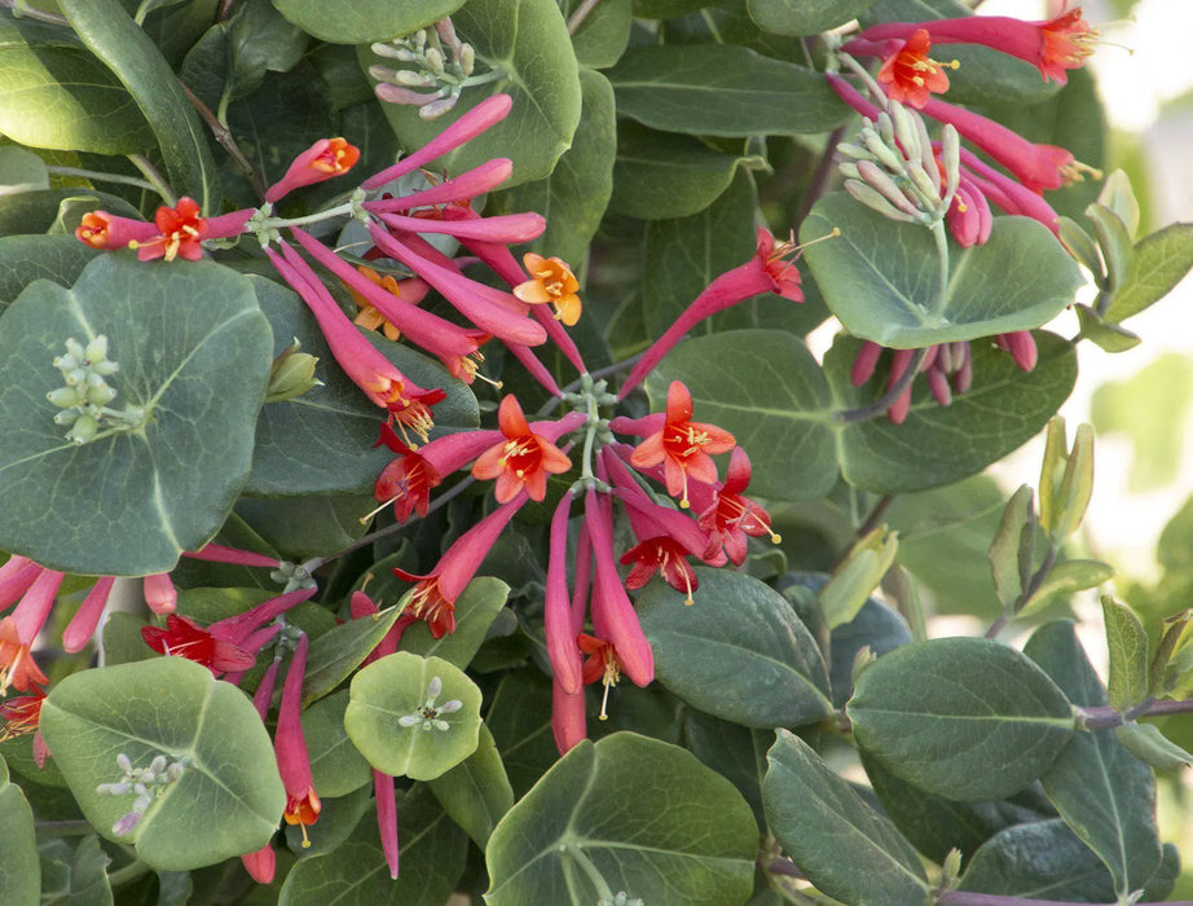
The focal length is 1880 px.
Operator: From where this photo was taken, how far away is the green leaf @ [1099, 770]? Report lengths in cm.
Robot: 38.9 cm
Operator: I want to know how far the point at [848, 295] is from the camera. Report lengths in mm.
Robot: 359 mm
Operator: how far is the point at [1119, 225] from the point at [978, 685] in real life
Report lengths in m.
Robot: 0.097 m
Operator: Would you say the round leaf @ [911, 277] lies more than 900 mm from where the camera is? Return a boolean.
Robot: False
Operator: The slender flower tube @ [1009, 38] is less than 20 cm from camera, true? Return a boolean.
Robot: False
